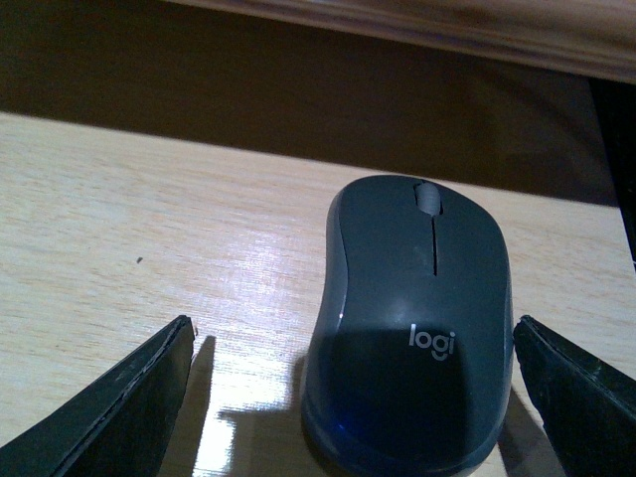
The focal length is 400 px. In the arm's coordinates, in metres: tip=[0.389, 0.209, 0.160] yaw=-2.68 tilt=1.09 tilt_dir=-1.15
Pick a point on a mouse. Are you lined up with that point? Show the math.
Mouse: at (407, 328)
Where the gripper would land, going straight down: (349, 331)
Error right in the picture ~ 0.014 m
Error up in the picture ~ 0.000 m
Picture right, in the arm's axes = (cos(yaw), sin(yaw)) = (cos(-2.68), sin(-2.68)) = (-0.895, -0.445)
Picture up, in the arm's axes = (-sin(yaw), cos(yaw)) = (0.445, -0.895)
Move = error right * picture right + error up * picture up = 0.014 * (-0.895, -0.445) + 0.000 * (0.445, -0.895) = (-0.013, -0.006) m
Goal = tip + move = (0.389, 0.209) + (-0.013, -0.006) = (0.376, 0.203) m
Length of the move = sqrt((-0.013)**2 + (-0.006)**2) = 0.014 m
Lined up (within 0.02 m)? 0.014 < 0.02, so yes
